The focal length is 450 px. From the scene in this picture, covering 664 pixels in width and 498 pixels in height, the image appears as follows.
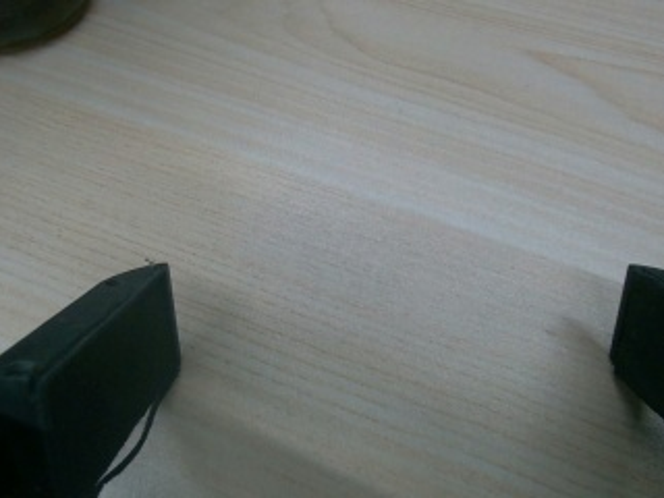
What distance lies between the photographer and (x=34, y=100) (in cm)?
14.0

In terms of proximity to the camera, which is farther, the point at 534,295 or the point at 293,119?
the point at 293,119

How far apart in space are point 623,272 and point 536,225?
0.02 m

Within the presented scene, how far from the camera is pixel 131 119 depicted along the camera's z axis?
0.443 ft

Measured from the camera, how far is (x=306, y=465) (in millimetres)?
92

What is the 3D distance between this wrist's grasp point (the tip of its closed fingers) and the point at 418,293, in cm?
0.9

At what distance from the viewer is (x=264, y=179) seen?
0.404ft

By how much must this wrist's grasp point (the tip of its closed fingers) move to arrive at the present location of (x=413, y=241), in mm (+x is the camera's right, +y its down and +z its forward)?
(6, -8, 1)

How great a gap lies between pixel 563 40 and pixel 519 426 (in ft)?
0.40

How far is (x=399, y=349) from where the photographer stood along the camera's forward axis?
0.331 feet

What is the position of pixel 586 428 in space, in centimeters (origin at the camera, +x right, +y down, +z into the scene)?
(5.3, 3.8, 9.1)

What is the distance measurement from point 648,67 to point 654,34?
0.054 feet

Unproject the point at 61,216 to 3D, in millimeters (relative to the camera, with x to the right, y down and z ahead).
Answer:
(-71, -8, 121)

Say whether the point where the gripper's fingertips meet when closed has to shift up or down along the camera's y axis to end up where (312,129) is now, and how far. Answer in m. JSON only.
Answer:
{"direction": "up", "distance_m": 0.041}

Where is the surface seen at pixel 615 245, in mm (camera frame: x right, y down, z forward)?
(71, -1, 109)

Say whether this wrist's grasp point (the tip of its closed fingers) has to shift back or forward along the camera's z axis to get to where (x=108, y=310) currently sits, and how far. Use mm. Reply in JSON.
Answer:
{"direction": "back", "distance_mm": 45}

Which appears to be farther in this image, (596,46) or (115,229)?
(596,46)

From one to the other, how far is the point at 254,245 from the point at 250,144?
0.03m

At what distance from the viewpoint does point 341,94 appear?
0.14 m

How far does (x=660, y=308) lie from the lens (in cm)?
7.1

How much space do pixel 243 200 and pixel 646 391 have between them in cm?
9.8

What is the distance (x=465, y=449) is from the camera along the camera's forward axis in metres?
0.09

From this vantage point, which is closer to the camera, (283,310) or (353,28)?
(283,310)

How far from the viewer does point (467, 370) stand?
0.10m

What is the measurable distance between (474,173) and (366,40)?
0.06 metres
